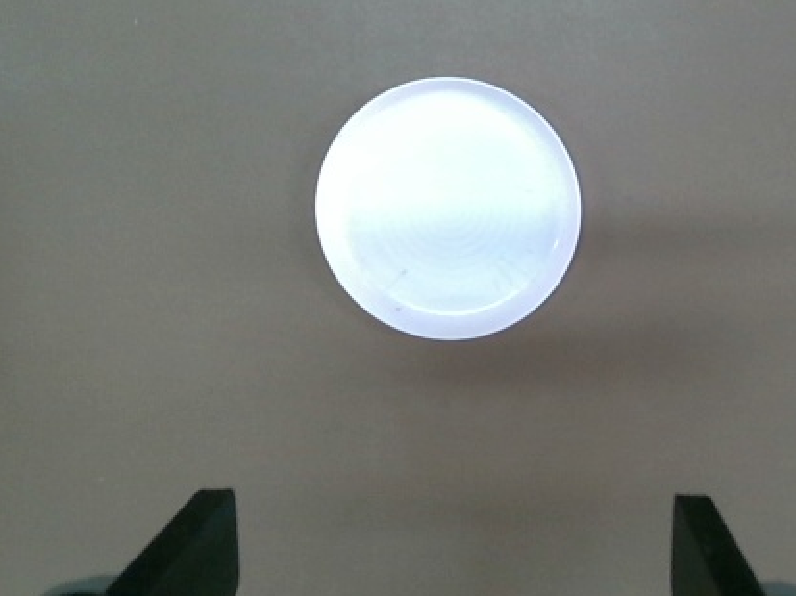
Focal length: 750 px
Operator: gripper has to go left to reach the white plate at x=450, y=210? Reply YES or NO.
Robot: YES
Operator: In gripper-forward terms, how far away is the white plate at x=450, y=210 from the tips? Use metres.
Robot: 0.367 metres more.
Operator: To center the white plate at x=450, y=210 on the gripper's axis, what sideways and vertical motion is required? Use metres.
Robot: Move the gripper 0.028 metres left and 0.039 metres up.
